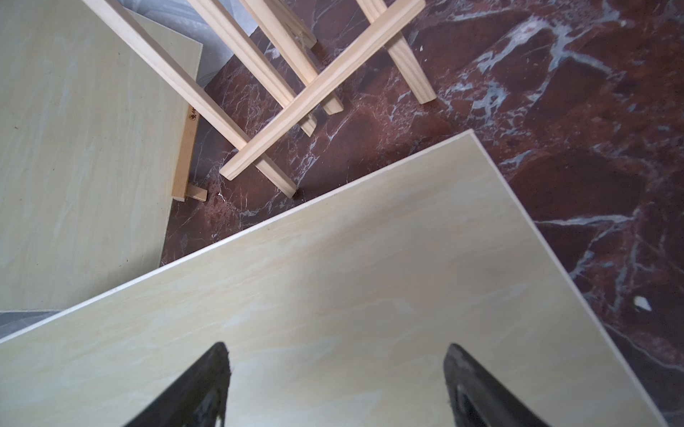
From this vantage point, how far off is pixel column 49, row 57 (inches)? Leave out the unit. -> 13.1
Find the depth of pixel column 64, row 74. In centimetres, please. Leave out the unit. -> 33.9
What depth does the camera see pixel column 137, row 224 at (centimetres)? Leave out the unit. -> 36.4
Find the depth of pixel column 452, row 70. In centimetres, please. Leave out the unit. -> 23.2
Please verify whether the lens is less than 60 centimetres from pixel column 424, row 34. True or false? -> True.
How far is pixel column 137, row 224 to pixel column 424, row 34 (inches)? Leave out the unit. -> 18.0
